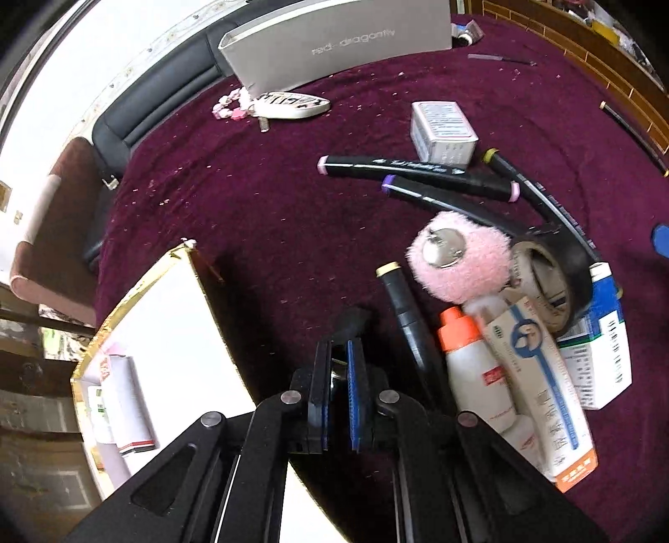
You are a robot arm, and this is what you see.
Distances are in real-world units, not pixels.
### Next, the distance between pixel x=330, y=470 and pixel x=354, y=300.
4.2in

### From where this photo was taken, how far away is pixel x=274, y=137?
8.9in

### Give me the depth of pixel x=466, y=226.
4.9in

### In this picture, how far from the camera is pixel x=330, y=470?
4.9in

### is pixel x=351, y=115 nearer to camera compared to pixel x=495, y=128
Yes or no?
no

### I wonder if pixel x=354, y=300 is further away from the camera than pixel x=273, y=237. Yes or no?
no

